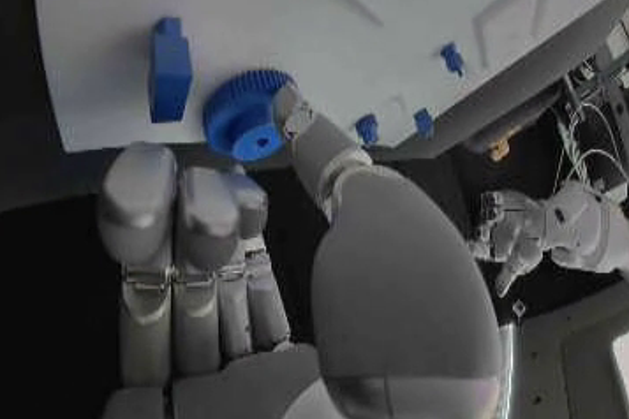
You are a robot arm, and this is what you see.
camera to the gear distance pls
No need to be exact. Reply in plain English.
Maybe 122 mm.
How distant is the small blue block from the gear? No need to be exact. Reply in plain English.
I'd say 61 mm.
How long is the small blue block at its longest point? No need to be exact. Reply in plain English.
31 mm or so.
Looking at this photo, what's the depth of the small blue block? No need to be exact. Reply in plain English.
Depth: 63 mm.
